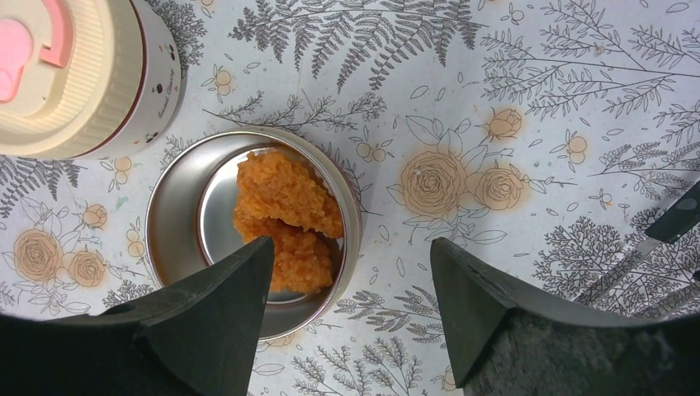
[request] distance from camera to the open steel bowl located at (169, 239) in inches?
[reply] 8.0
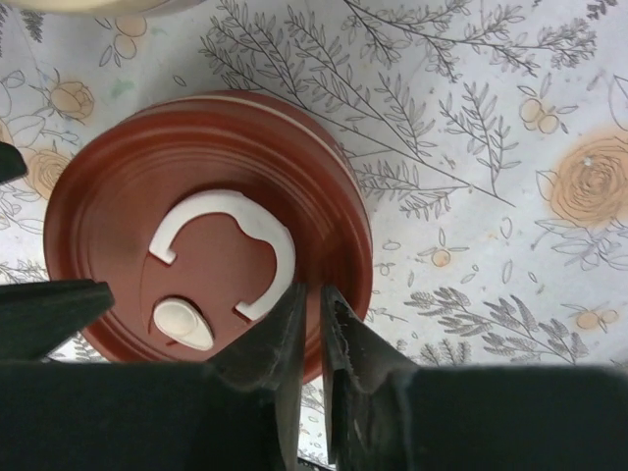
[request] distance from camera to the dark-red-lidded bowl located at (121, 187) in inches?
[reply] 5.3
